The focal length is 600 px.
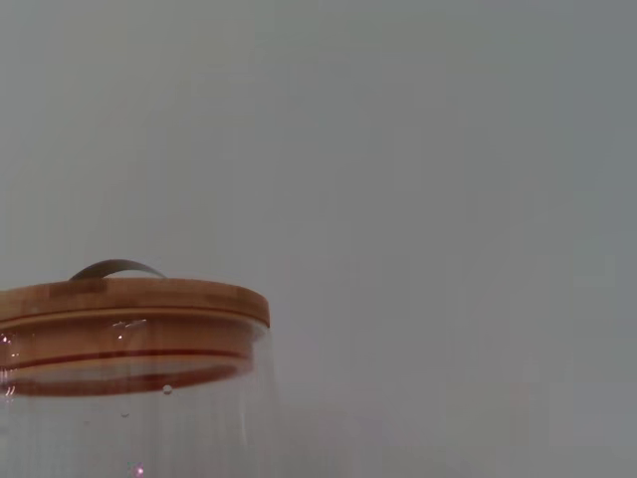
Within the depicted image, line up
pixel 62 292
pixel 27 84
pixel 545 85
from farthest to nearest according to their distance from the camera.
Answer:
pixel 27 84 > pixel 545 85 > pixel 62 292

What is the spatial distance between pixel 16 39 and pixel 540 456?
482 mm

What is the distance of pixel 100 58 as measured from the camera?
0.459m

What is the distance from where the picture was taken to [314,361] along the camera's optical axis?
402 mm

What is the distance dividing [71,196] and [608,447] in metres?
0.404

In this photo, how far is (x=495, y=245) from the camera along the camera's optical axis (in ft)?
1.237

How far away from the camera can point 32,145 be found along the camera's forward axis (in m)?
0.471

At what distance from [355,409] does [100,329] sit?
19.5 centimetres

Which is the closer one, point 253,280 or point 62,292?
point 62,292

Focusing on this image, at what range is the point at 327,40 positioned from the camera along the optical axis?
409 millimetres

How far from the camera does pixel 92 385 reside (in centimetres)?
28.9

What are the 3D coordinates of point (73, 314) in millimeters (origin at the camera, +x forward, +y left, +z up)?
(249, 103, -30)

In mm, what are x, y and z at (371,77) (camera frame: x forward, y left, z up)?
(402, -31, 109)

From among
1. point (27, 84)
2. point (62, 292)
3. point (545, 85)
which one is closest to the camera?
point (62, 292)

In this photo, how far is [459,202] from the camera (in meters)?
0.384

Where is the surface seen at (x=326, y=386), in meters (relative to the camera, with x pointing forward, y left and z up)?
(0.399, -0.001, -0.096)

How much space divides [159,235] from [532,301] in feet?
0.849

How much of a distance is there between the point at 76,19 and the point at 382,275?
30.5 cm

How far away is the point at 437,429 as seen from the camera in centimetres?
37.9

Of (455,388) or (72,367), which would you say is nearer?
(72,367)

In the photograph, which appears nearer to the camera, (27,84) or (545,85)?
(545,85)

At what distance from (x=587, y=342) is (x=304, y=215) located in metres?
0.194

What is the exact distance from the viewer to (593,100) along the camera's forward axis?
361mm
